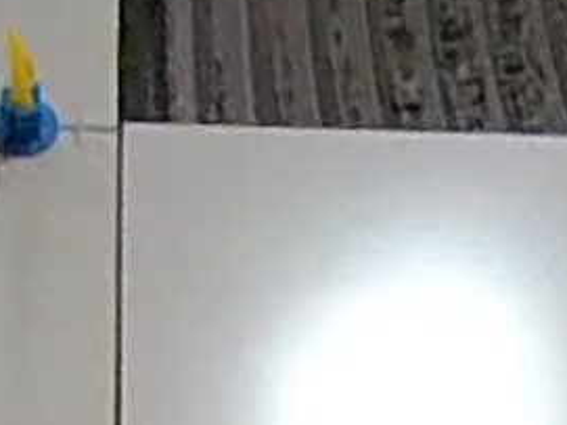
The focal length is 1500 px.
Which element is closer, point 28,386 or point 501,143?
point 28,386

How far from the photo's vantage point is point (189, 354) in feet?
2.410

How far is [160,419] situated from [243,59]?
18.4cm

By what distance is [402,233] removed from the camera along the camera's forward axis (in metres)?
0.721

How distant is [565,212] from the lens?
72.3 centimetres

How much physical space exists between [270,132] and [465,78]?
0.367 feet

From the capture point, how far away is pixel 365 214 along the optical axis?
715 mm

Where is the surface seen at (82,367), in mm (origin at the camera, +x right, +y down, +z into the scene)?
(-85, 65, 626)

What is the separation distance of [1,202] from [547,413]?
0.302 metres

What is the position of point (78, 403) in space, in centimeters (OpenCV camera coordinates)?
(-8.5, 7.9, 61.5)

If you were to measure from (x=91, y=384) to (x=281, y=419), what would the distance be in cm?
16.0

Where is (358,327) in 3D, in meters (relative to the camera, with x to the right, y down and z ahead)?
(0.037, 0.057, 0.742)

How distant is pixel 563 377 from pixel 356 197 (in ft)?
0.484

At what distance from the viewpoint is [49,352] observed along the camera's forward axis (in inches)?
24.45

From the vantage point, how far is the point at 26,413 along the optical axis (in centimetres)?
60.1

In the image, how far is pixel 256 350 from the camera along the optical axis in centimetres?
74.2

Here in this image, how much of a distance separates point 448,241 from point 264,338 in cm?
10.1

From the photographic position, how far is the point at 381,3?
768mm

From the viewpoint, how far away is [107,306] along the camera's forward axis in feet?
2.109

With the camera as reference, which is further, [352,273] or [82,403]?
[352,273]

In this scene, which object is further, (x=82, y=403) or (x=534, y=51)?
(x=534, y=51)
